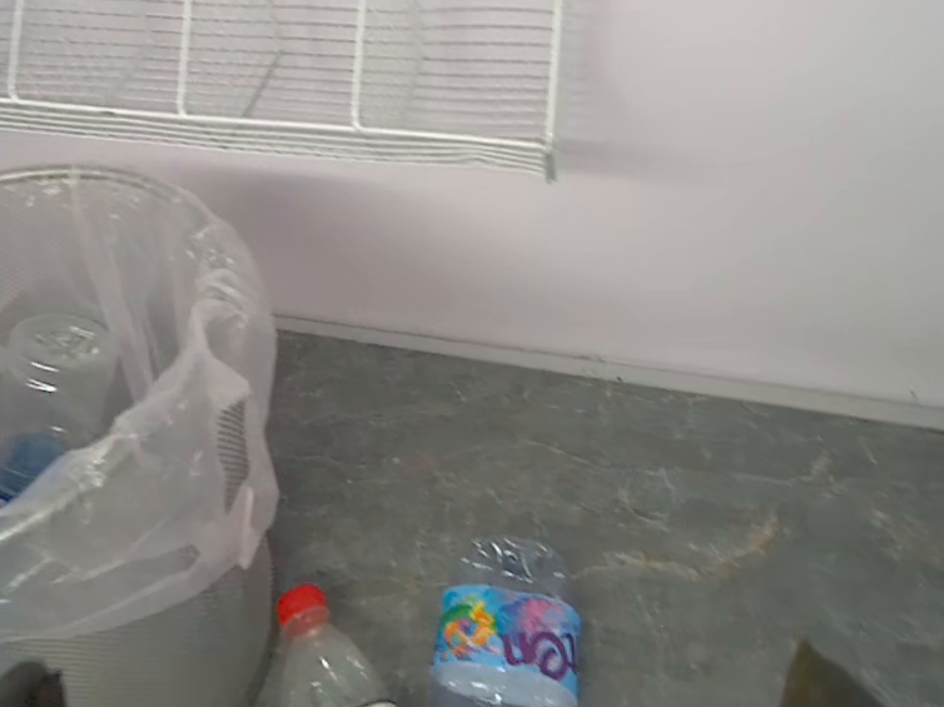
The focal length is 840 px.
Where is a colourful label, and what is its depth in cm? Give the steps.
Pixel: (503, 628)
Endpoints: (440, 624), (579, 650)
Size in pixels = √((579 − 440)² + (650 − 624)²) = 141 px
True size ≈ 8.6 cm
Distance = focal length × true size ÷ size in pixels = 840 × 8.6 ÷ 141 = 51.2 cm
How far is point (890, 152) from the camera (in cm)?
55.4
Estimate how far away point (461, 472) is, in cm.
66.6
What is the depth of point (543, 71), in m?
0.58
